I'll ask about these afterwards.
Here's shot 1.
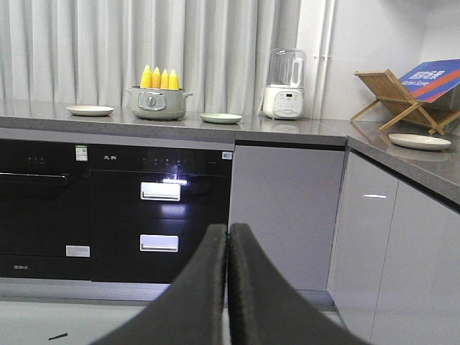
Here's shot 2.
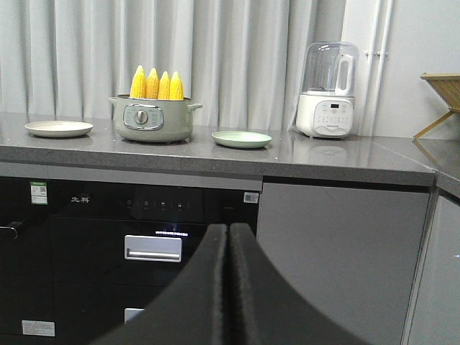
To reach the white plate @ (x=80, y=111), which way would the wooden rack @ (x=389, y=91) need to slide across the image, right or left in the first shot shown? Left.
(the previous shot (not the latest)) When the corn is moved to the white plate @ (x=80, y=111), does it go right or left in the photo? Left.
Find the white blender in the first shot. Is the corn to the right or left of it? Left.
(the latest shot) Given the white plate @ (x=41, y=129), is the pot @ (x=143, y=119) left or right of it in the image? Right.
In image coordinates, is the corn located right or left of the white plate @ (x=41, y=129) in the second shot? Right.
